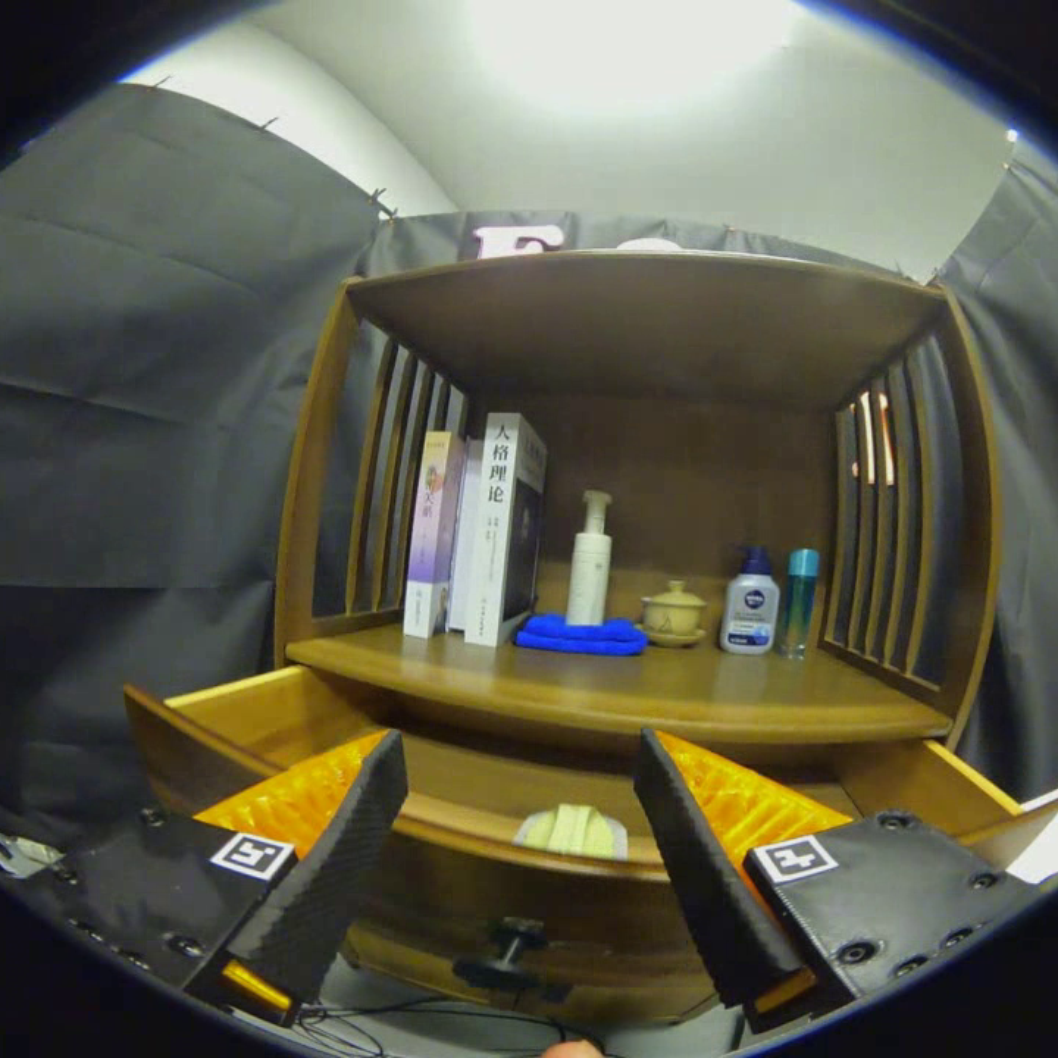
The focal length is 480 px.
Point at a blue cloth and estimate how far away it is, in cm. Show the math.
Location: (545, 634)
Endpoints: (519, 630), (647, 639)
Size in pixels = √((647 − 519)² + (639 − 630)²) = 128 px
Actual size ≈ 13.2 cm
Depth = focal length × actual size / size in pixels = 480 × 13.2 / 128 = 49.5 cm
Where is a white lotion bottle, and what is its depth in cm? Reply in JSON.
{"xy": [591, 541], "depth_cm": 54.4}
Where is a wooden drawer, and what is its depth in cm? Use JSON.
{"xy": [219, 736], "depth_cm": 20.5}
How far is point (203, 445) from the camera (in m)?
0.770
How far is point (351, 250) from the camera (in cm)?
112.4
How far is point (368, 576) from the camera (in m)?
0.501
